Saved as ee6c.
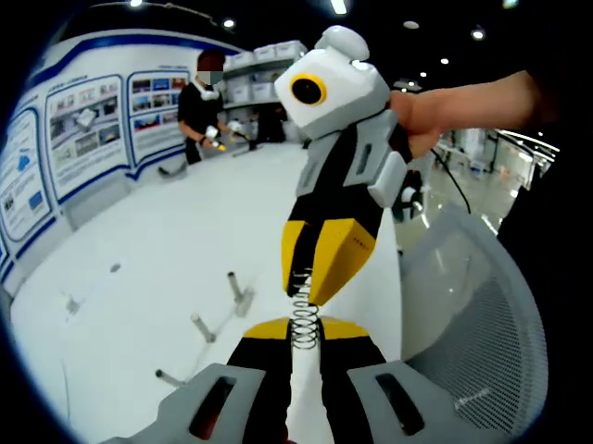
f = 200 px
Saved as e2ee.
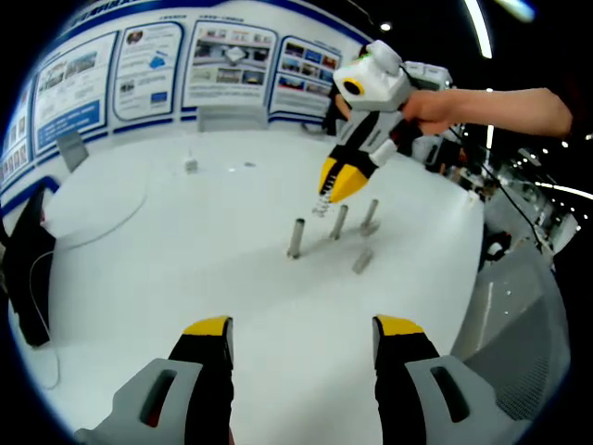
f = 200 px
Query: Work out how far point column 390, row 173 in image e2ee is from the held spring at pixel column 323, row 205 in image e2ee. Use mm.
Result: ~706 mm
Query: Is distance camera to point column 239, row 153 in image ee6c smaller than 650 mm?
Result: no
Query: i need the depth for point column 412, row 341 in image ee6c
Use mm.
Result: ~225 mm
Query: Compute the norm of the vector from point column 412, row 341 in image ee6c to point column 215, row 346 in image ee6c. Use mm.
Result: ~285 mm
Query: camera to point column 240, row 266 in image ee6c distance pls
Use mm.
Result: ~351 mm
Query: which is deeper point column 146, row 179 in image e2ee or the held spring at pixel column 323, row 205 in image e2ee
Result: point column 146, row 179 in image e2ee
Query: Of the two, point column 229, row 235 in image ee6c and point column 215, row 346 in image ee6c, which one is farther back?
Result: point column 229, row 235 in image ee6c
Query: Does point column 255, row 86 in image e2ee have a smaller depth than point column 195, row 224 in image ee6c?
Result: no
